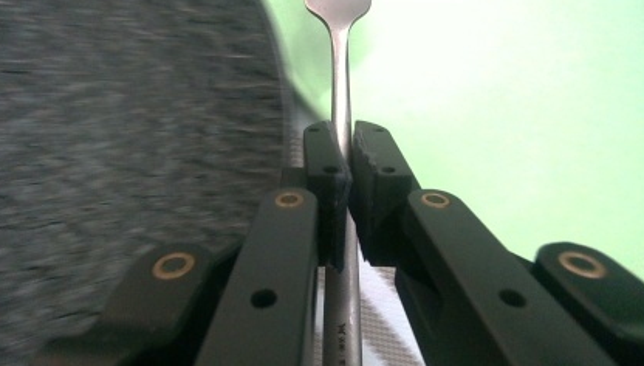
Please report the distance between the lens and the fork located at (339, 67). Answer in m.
about 0.120m

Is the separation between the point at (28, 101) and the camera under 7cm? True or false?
false

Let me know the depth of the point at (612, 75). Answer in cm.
about 17.6cm

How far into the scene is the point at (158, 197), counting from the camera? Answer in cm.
about 11.4cm

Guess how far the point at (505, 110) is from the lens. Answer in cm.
about 15.9cm

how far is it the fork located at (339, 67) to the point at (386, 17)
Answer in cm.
about 4.9cm

